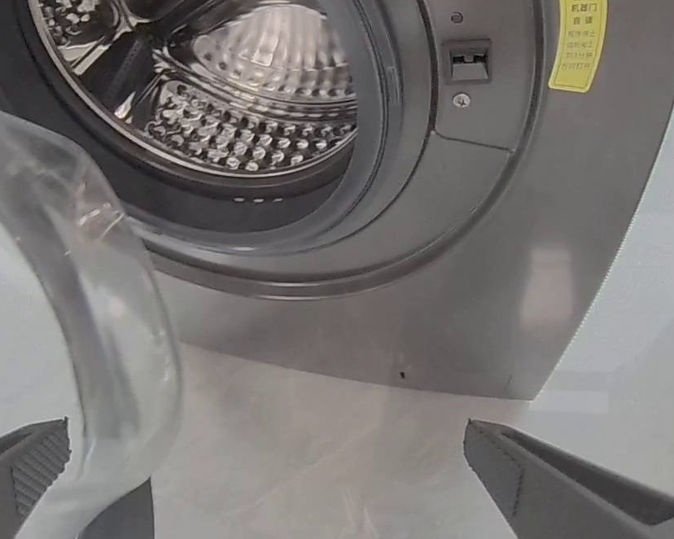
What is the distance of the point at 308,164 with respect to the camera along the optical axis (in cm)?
35.8

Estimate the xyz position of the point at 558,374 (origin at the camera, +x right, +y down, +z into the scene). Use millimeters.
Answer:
(289, 139, 533)

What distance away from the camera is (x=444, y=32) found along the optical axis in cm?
16.7

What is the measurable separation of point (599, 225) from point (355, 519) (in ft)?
1.41

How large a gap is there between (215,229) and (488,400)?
40.1cm

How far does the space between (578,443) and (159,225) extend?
0.53m

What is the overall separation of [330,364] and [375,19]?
0.43 meters

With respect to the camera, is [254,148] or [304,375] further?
[304,375]

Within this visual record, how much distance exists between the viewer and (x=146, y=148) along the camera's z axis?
0.38 metres

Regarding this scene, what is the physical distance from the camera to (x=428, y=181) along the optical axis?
0.799 feet

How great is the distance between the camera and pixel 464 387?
0.50 meters

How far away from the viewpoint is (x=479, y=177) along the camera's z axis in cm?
23.0

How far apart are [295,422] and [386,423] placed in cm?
12.1

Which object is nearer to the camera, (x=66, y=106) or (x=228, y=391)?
(x=66, y=106)

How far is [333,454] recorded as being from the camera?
1.763ft

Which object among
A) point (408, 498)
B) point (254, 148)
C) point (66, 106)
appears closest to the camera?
point (66, 106)

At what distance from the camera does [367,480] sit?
511mm

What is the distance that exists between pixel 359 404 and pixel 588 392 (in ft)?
0.97

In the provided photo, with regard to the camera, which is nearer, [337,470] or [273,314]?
[273,314]

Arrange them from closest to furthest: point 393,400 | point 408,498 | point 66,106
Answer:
point 66,106 → point 408,498 → point 393,400

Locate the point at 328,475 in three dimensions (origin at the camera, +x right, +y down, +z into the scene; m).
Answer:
(-0.004, 0.262, 0.525)

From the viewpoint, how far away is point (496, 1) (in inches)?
5.83

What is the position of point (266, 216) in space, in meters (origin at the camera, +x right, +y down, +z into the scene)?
(-0.059, -0.044, 0.352)
